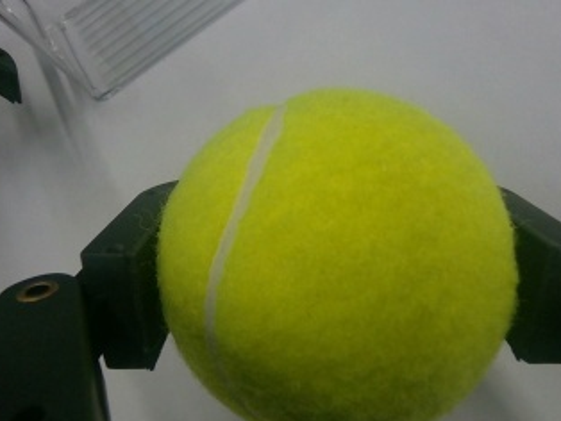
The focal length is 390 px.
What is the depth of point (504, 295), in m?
0.069
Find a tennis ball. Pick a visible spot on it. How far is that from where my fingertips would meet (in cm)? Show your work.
Where the fingertips would meet: at (324, 243), depth ≈ 11.2 cm
Tennis ball: at (338, 261), depth ≈ 5.8 cm
Forward = object depth - fingertip depth = 5.8 - 11.2 = -5.4 cm
Right of the fingertips ≈ -0.2 cm
Down from the fingertips ≈ -0.1 cm
Distance = sqrt(forward^2 + right^2 + down^2) = sqrt((-5.4)^2 + (-0.2)^2 + (-0.1)^2) = 5.4 cm
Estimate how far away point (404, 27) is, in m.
0.189
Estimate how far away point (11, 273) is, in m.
0.201
